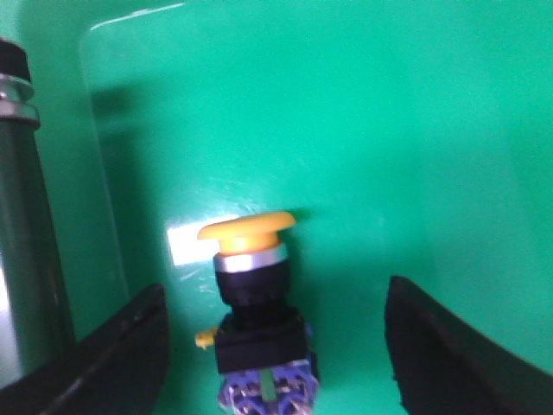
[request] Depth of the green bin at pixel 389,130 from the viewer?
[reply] Approx. 7.4 inches.
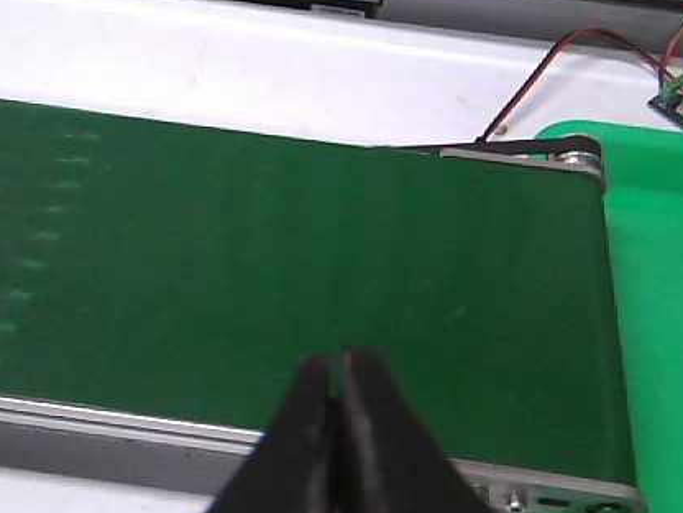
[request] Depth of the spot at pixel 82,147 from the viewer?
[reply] Approx. 14.4 inches.
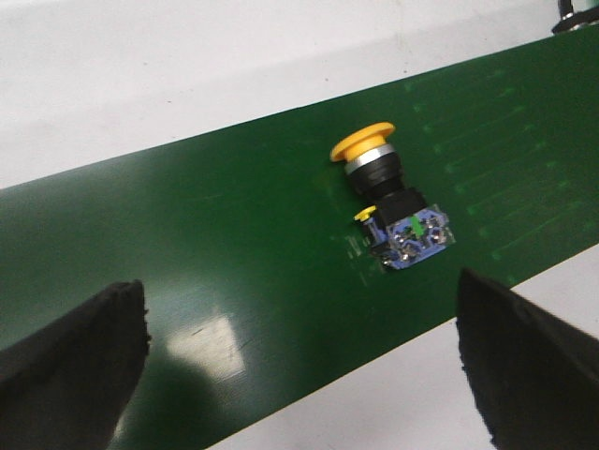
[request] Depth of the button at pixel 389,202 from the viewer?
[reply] Approx. 9.9 inches.
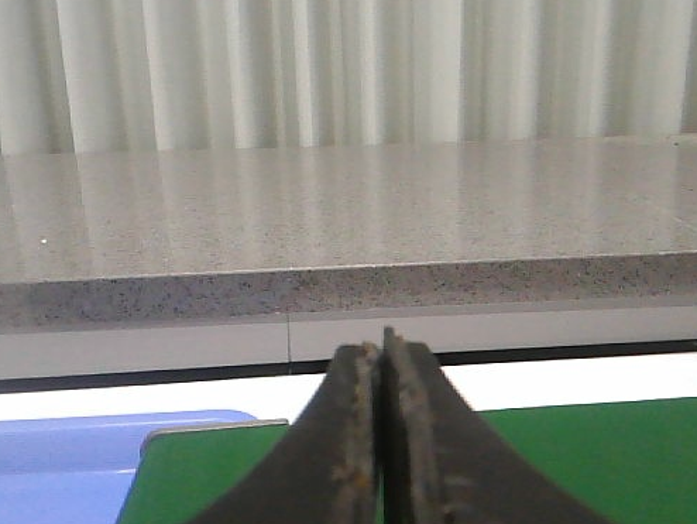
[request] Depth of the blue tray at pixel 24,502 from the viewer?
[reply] Approx. 18.0 inches.
